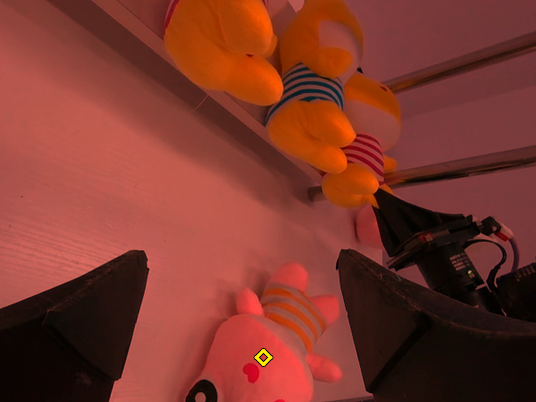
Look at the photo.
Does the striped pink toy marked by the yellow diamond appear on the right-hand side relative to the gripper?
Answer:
yes
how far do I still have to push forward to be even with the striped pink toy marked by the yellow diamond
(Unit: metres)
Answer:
about 0.016 meters
